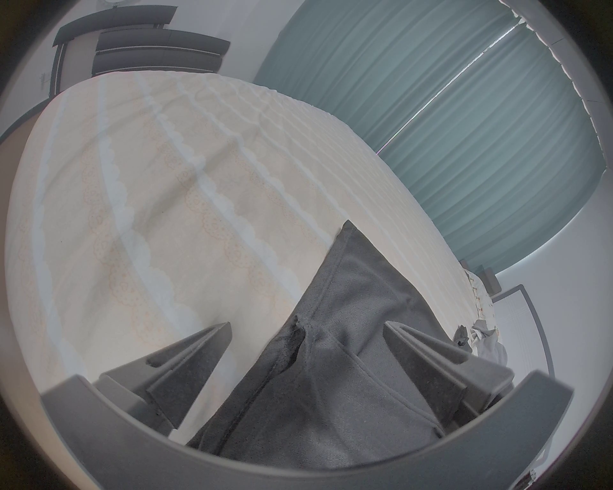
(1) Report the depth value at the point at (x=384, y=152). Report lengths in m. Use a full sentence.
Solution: The estimated depth of the point at (x=384, y=152) from the camera is 1.190 meters.
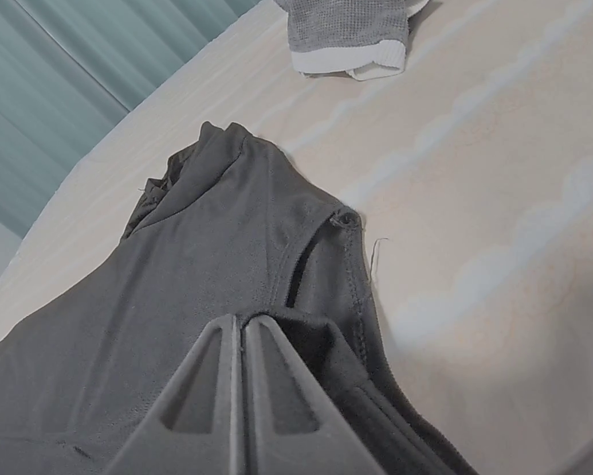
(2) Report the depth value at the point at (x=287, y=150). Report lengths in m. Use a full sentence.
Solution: The estimated depth of the point at (x=287, y=150) from the camera is 0.225 meters.
